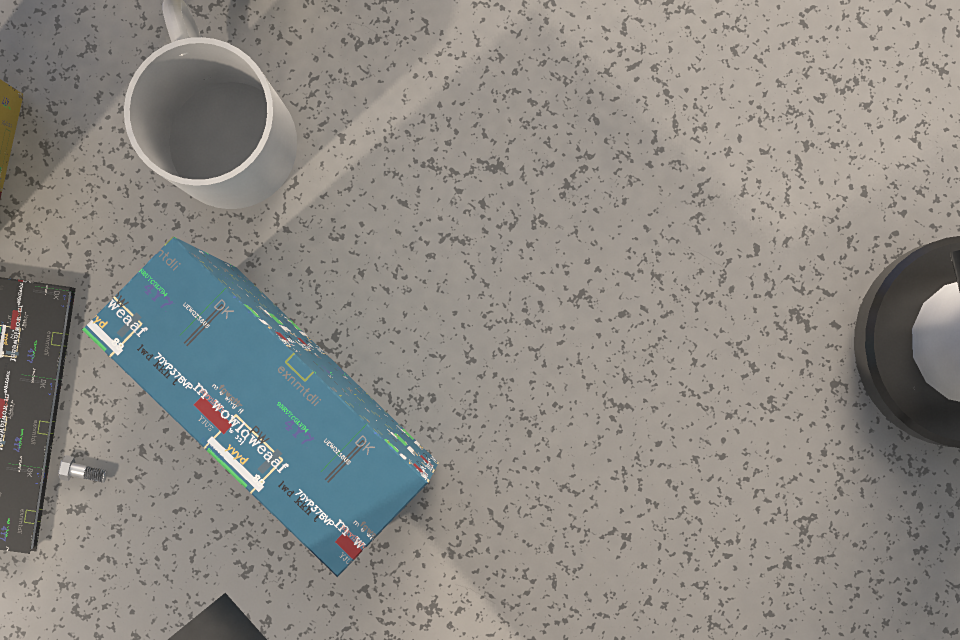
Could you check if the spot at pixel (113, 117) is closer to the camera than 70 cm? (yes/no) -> no
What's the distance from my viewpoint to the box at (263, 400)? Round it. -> 74 cm
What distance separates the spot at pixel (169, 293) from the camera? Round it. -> 75 cm
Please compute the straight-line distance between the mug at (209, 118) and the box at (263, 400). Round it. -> 26 cm
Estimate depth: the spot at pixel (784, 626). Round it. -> 93 cm
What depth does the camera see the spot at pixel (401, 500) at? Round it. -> 74 cm
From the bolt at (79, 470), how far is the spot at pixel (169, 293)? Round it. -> 22 cm
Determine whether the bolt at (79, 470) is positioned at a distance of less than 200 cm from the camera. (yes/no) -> yes
